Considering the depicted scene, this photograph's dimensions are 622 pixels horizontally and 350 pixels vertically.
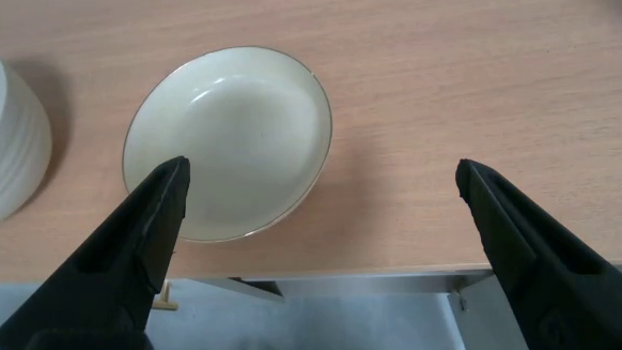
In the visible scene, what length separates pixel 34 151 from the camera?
0.745 feet

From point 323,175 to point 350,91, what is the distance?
2.49 inches

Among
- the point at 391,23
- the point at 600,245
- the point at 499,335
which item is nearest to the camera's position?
the point at 600,245

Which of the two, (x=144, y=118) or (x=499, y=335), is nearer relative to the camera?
(x=144, y=118)

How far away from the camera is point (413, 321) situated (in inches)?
34.60

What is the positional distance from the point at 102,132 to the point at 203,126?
0.09 meters

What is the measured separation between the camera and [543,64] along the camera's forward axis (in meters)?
0.23

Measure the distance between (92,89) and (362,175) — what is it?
9.12 inches

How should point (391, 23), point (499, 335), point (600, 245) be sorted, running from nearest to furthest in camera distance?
point (600, 245), point (391, 23), point (499, 335)

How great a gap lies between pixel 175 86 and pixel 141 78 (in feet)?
0.16

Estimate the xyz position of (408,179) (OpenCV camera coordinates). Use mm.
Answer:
(60, 3, 218)

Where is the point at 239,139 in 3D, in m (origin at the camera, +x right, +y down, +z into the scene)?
(-0.050, -0.025, 0.243)

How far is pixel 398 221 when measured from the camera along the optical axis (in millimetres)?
210

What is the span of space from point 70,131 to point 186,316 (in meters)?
0.85

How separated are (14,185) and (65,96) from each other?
96 millimetres

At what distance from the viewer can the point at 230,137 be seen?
0.24 metres

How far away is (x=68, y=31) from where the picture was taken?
12.21 inches

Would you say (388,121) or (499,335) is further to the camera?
(499,335)

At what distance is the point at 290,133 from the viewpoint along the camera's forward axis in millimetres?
239

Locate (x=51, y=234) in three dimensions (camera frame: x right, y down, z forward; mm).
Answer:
(-186, 43, 242)

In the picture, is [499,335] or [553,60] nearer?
[553,60]

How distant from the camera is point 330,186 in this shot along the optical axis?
22.5cm

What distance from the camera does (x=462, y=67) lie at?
237 millimetres
